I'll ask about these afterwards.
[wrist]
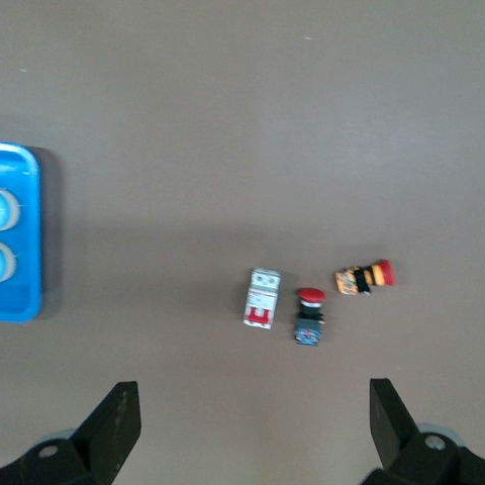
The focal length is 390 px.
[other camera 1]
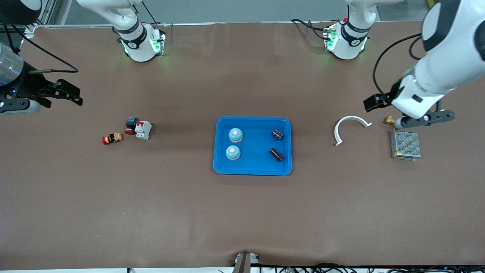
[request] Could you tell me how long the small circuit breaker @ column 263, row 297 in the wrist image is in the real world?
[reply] about 3.1 inches
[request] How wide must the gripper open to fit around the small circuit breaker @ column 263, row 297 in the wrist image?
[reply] about 1.6 inches
